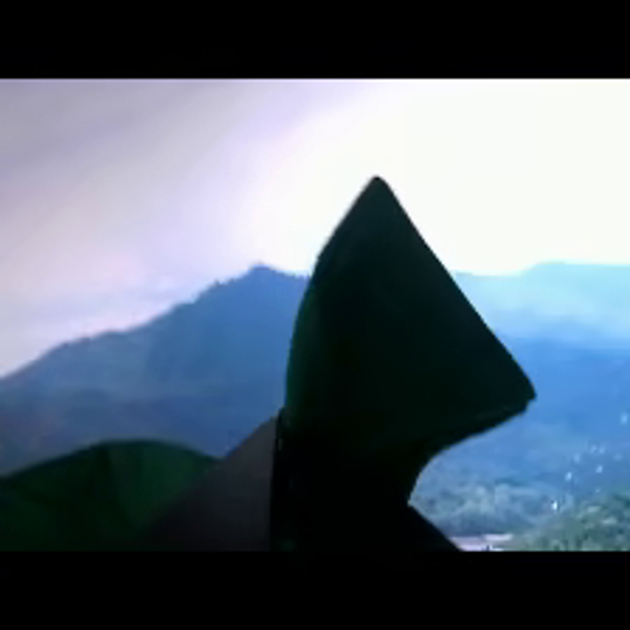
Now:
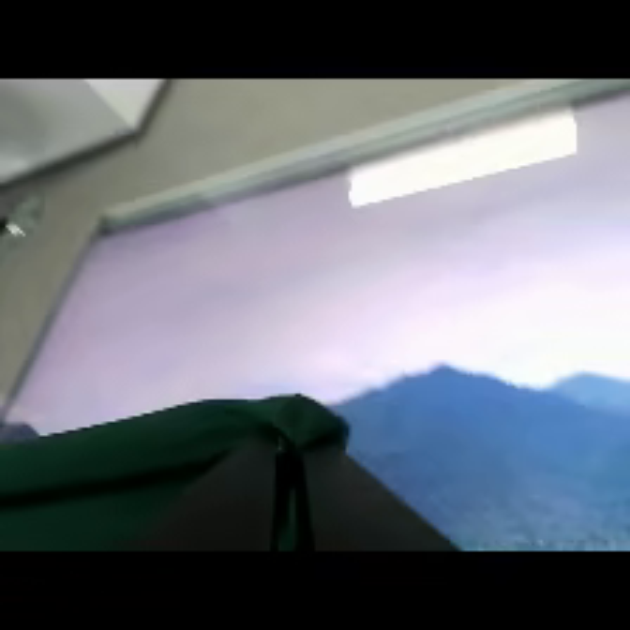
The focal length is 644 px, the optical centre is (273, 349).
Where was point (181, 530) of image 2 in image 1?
on the gripper
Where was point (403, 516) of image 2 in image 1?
on the gripper
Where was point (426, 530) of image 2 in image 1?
on the gripper
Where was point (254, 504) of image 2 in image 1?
on the gripper
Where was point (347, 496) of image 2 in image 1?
on the gripper
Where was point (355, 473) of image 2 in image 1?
on the gripper
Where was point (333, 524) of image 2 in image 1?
on the gripper
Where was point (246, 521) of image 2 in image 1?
on the gripper
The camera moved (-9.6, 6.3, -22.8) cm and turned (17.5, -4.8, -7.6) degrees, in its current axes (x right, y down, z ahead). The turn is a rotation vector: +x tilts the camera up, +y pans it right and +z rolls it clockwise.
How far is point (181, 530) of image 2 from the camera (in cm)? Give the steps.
In image 1: it moves with the camera, so can't triangulate
Depth by eye ≈ 10.5 cm
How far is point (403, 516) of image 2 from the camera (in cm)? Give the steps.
In image 1: it moves with the camera, so can't triangulate
Depth by eye ≈ 11.2 cm
